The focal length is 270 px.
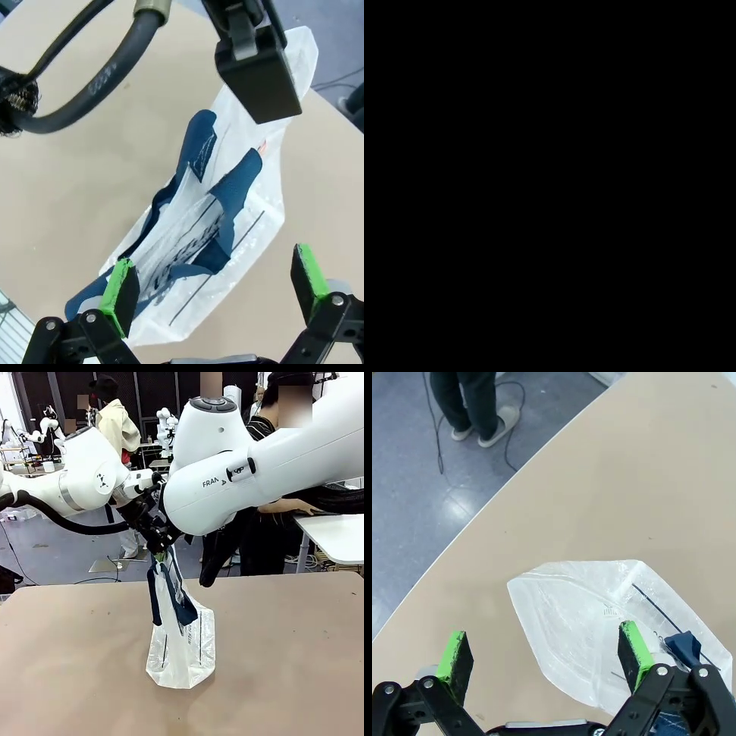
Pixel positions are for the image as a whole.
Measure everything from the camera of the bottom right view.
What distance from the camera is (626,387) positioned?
1.321 ft

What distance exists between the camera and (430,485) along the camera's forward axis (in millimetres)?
1314

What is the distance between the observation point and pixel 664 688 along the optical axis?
89 millimetres

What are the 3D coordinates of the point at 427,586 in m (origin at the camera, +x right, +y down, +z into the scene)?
(-0.169, 0.042, 0.338)

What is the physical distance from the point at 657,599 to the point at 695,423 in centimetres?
32.5

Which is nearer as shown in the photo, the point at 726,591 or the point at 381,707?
the point at 381,707

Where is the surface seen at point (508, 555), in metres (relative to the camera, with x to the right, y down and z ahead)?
(-0.060, 0.002, 0.352)

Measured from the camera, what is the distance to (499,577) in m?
0.35

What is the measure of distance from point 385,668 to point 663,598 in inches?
15.86

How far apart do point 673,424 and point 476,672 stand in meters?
0.49

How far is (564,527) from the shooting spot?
36.3cm

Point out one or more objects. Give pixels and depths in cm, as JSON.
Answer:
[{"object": "bag", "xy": [599, 630], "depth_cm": 31.2}]

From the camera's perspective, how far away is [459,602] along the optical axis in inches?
13.35

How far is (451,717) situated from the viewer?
7.8 centimetres

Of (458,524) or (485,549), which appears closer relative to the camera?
(485,549)

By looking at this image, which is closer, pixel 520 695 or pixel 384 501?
pixel 520 695

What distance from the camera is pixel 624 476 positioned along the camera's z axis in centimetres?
38.0

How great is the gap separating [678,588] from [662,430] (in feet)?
0.84
